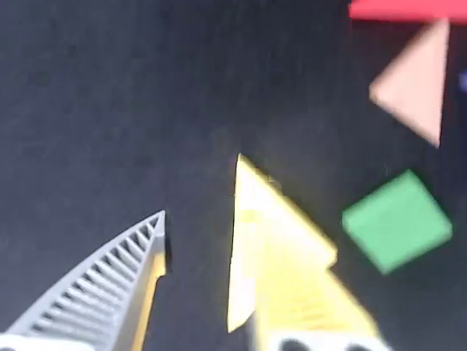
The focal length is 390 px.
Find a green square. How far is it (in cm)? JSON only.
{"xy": [395, 220], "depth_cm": 17.8}
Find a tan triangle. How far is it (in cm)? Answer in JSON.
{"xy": [416, 86], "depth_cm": 15.3}
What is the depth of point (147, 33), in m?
0.142
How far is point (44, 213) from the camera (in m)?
0.177
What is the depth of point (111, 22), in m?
0.141
